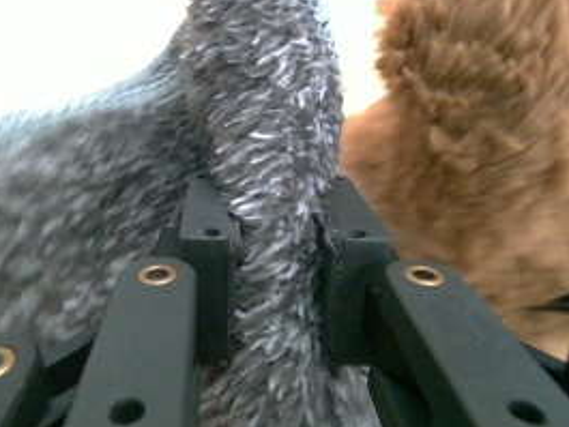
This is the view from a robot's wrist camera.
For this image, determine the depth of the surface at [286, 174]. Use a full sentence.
The distance between the lens and the surface at [286, 174] is 3.7 inches.
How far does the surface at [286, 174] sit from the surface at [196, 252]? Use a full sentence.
In the real scene, the surface at [196, 252] and the surface at [286, 174] are separated by 1.0 inches, point to point.
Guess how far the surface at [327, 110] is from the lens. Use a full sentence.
The camera is separated from the surface at [327, 110] by 4.0 inches.
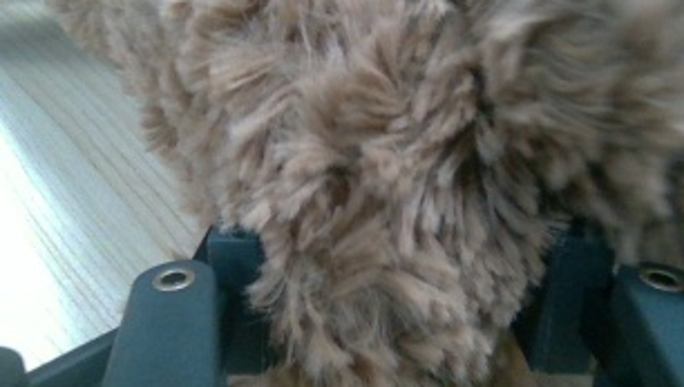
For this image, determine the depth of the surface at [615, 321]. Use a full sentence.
The distance between the lens and the surface at [615, 321] is 2.7 inches.
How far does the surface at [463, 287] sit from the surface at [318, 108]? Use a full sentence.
In the real scene, the surface at [318, 108] and the surface at [463, 287] are separated by 1.3 inches, point to point.
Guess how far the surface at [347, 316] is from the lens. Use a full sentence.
The camera is separated from the surface at [347, 316] by 2.9 inches.
